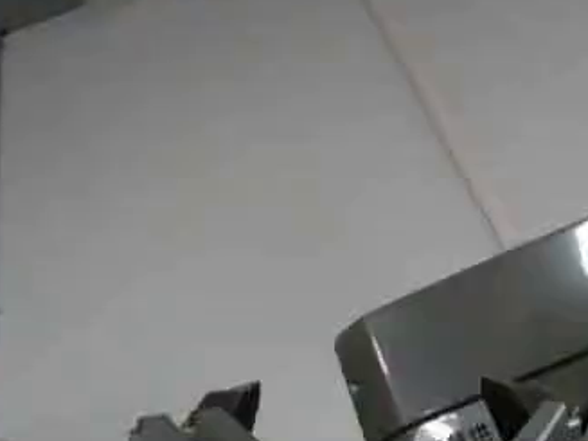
the surface at (249, 328) camera distance = 1.34 m
distance from camera to the surface at (26, 400) = 1.40 m
camera range to the surface at (141, 103) = 1.89 m
the surface at (213, 305) distance from viewpoint = 1.41 m
